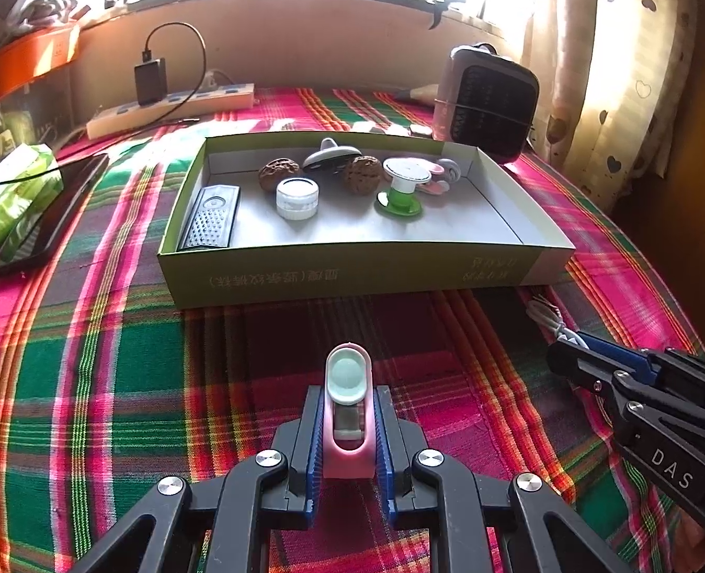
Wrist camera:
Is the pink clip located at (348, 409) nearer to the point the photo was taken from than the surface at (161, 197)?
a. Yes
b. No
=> a
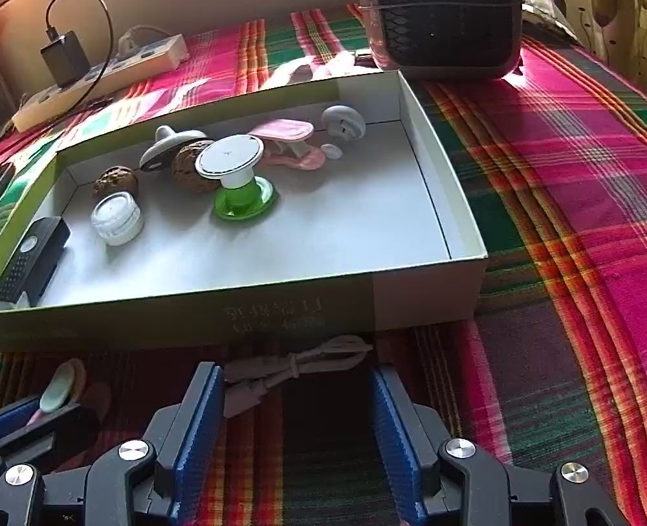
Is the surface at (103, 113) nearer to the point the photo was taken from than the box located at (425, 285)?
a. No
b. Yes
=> a
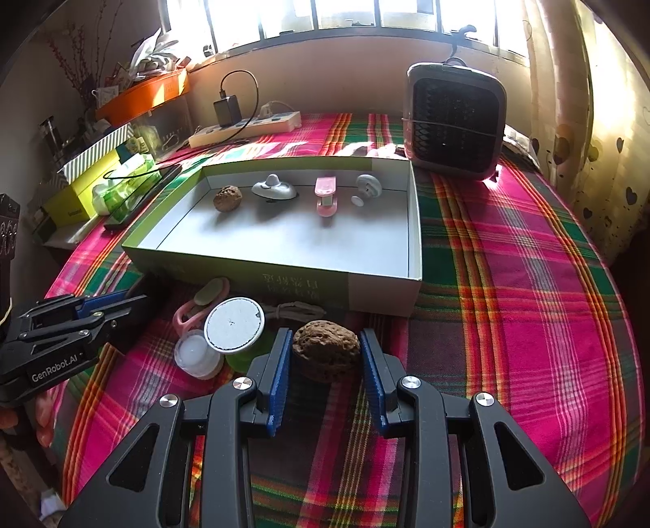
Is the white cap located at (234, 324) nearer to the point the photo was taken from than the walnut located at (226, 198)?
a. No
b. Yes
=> b
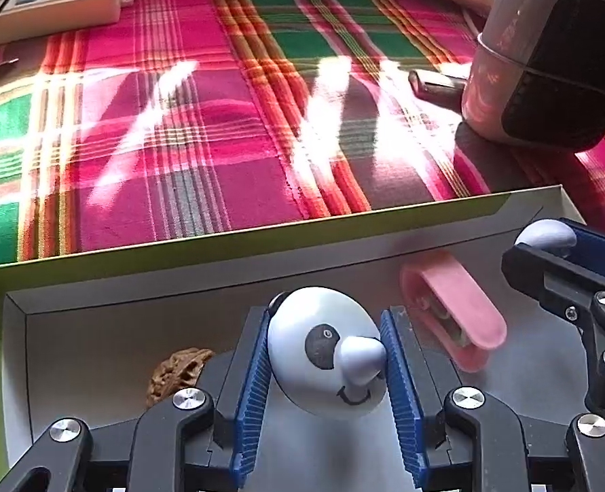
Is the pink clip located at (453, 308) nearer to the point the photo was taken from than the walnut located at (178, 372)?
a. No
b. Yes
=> a
